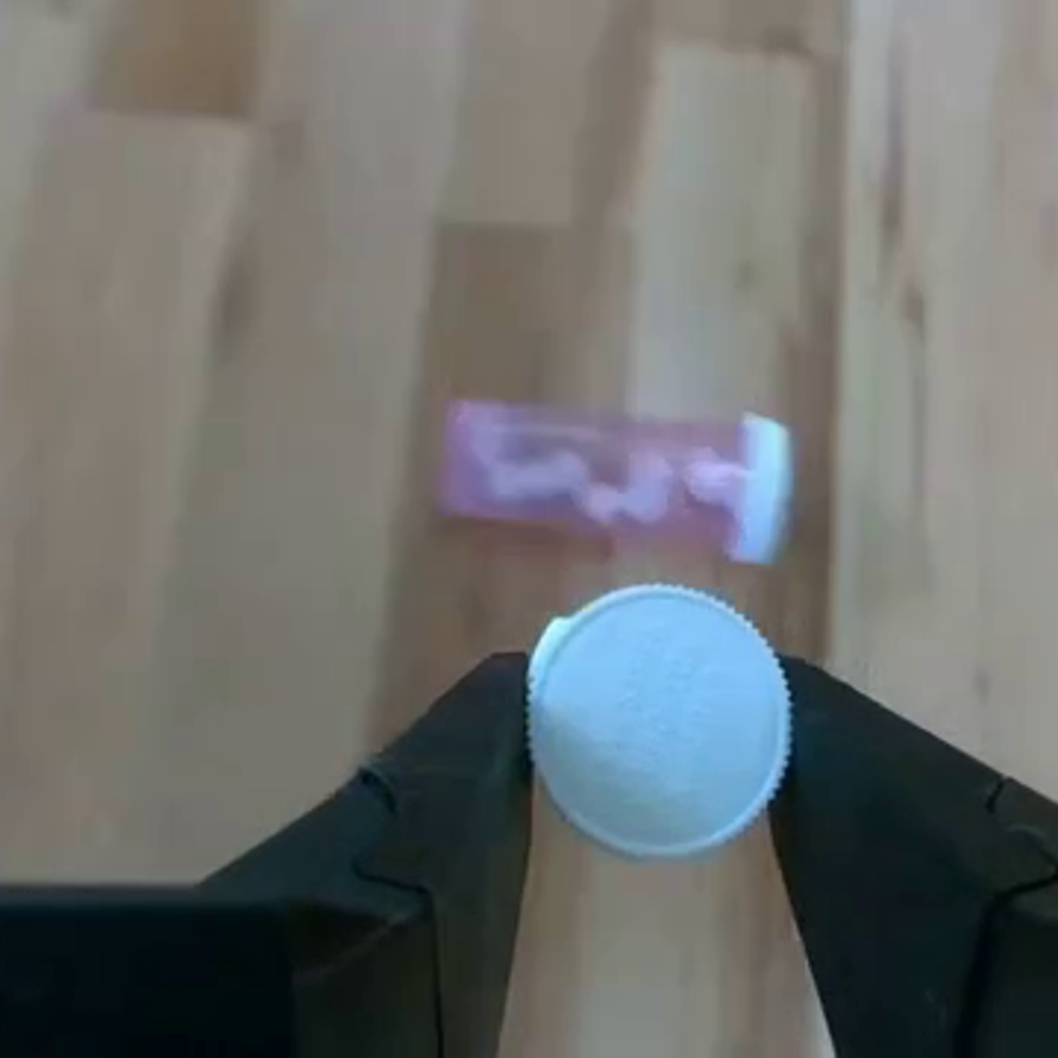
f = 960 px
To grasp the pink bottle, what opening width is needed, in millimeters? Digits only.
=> 24
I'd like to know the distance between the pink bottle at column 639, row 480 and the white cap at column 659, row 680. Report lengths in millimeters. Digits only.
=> 98
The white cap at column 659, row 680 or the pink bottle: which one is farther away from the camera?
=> pink bottle
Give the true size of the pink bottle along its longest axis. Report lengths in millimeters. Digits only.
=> 66
